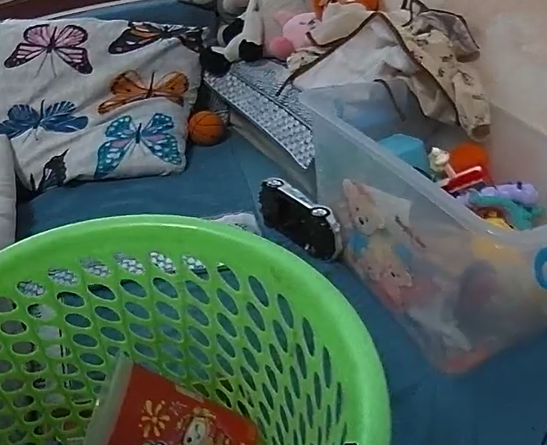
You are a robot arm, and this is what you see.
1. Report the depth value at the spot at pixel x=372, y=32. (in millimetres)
The depth is 832 millimetres.
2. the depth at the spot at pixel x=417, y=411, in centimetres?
The spot at pixel x=417, y=411 sits about 52.9 centimetres away.
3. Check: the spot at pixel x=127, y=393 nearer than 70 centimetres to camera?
yes
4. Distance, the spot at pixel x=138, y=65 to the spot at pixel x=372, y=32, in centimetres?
It comes to 57.9 centimetres.
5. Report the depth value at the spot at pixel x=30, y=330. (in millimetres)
The camera is 290 millimetres from the spot at pixel x=30, y=330.
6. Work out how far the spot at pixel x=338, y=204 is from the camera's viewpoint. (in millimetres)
The camera is 731 millimetres from the spot at pixel x=338, y=204.
